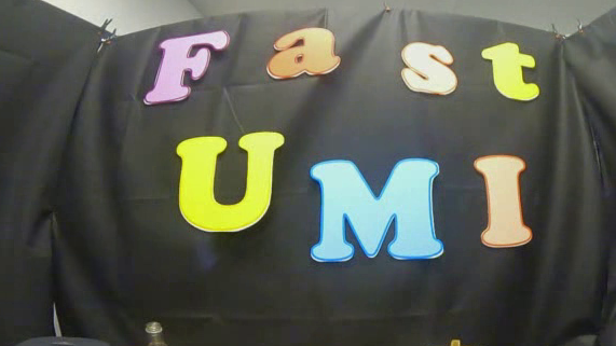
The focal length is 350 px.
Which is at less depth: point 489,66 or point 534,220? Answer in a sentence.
Of point 489,66 and point 534,220, the shallower in depth is point 534,220.
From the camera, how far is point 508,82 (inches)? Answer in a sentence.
The depth at point 508,82 is 40.0 inches.
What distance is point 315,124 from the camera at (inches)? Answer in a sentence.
The distance between the lens and point 315,124 is 41.1 inches.
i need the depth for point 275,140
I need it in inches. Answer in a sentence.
Measured from the camera, point 275,140 is 40.3 inches away.
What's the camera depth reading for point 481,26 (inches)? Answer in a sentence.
Point 481,26 sits 44.0 inches from the camera.
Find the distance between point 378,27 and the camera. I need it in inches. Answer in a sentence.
The distance from the camera to point 378,27 is 45.3 inches.
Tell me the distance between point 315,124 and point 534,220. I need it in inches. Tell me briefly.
Straight-line distance, point 315,124 to point 534,220: 29.4 inches.
